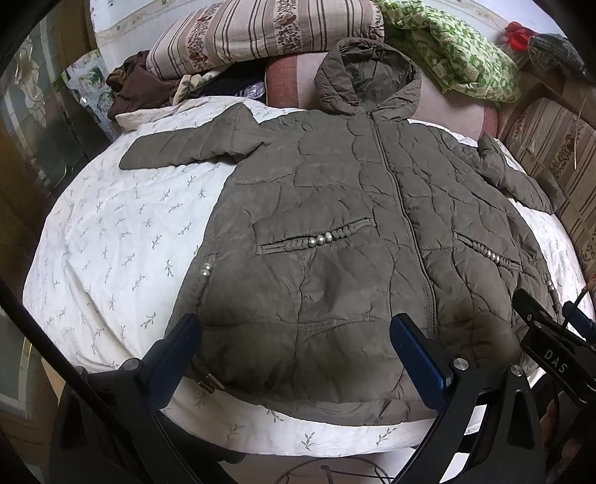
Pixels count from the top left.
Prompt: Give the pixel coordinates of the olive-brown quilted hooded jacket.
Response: x=354, y=223

